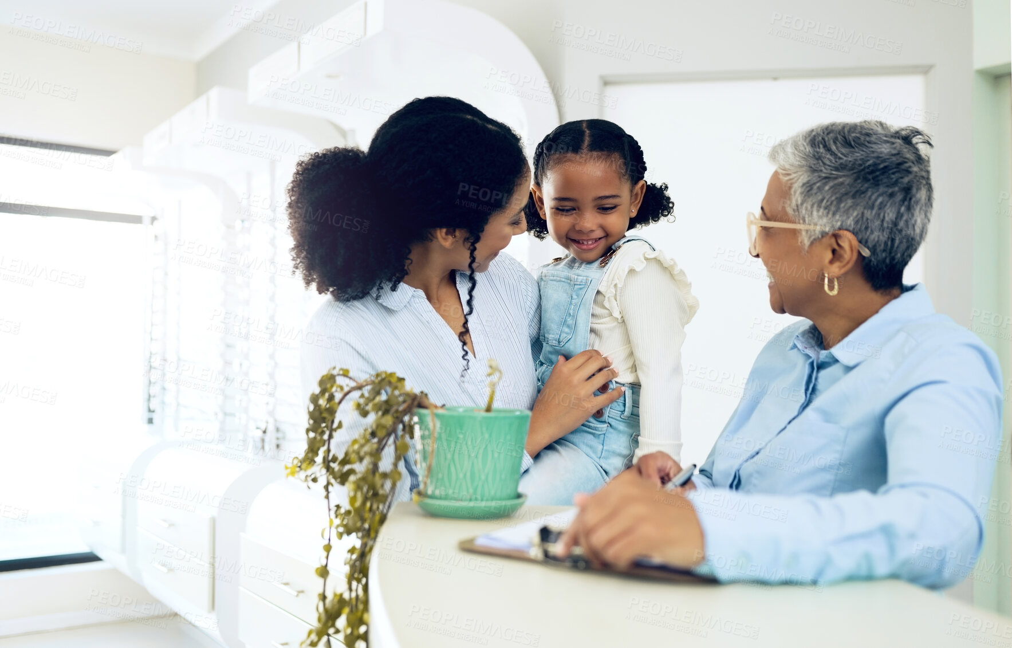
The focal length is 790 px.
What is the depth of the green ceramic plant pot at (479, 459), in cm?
96.2
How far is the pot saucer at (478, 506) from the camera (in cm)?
96.0
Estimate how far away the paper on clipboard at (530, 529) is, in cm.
79.3
